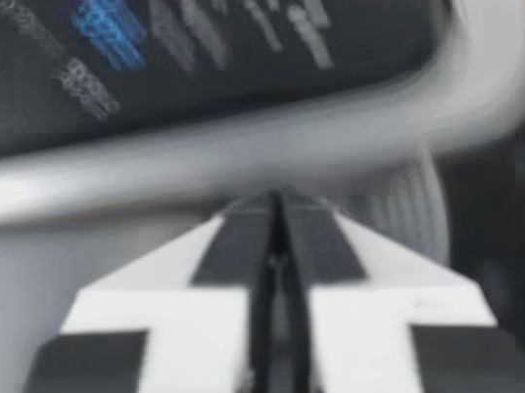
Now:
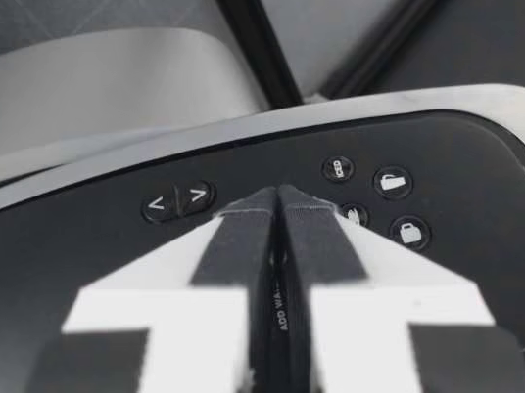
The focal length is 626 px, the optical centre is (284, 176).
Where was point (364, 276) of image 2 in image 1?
on the gripper
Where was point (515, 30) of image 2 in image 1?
out of view
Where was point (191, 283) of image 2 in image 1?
on the gripper
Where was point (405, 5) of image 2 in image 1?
out of view
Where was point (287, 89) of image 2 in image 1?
out of view
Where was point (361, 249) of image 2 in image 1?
on the gripper
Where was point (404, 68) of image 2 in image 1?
out of view
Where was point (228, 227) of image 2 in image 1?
on the gripper
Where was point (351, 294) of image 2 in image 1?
on the gripper
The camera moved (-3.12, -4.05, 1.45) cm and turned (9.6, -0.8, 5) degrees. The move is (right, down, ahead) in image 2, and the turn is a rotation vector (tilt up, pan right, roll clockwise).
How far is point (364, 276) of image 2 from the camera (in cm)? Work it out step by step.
In image 1: it moves with the camera, so can't triangulate
Depth by eye ≈ 7.2 cm
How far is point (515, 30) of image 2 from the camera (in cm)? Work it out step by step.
In image 1: out of view, so can't triangulate
Depth by eye ≈ 50.9 cm
